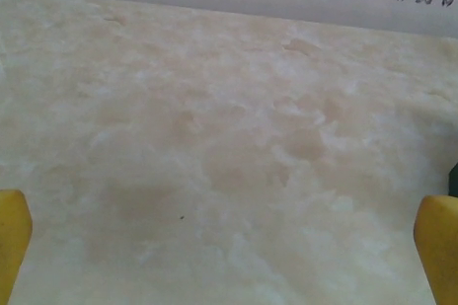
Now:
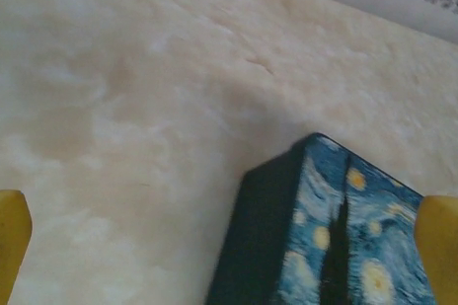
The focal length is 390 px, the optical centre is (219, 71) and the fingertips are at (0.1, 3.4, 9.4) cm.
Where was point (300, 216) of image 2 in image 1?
out of view
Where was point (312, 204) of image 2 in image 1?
out of view
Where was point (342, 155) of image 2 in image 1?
out of view
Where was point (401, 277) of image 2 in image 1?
out of view
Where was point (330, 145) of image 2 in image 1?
out of view
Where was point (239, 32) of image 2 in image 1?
[411, 74]
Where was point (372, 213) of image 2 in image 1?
out of view
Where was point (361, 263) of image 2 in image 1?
out of view
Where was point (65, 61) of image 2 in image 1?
[294, 103]
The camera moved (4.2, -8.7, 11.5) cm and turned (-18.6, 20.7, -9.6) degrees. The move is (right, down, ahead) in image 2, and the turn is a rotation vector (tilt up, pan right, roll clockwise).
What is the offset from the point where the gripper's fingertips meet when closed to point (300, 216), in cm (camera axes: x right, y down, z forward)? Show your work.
Match in image 1: out of view, so can't triangulate
Depth by eye ~ 20.0 cm
Right of the camera = (x - centre x) * depth / focal length = (300 - 219) * 20.0 / 390 = 4.2 cm
Down from the camera = (y - centre y) * depth / focal length = (216 - 71) * 20.0 / 390 = 7.4 cm
Offset = (right, down, depth) - fingertips = (4.2, 7.4, 20.0) - (0.1, 3.4, 9.4) = (4.1, 4.0, 10.6) cm
If I closed now, would that point be between the fingertips? no
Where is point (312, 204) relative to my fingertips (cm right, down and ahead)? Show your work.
Match in image 1: out of view, so can't triangulate
Depth by eye ~ 20.7 cm
Right of the camera = (x - centre x) * depth / focal length = (312 - 219) * 20.7 / 390 = 4.9 cm
Down from the camera = (y - centre y) * depth / focal length = (204 - 71) * 20.7 / 390 = 7.1 cm
Offset = (right, down, depth) - fingertips = (4.9, 7.1, 20.7) - (0.1, 3.4, 9.4) = (4.8, 3.7, 11.3) cm
If I closed now, would that point be between the fingertips? no
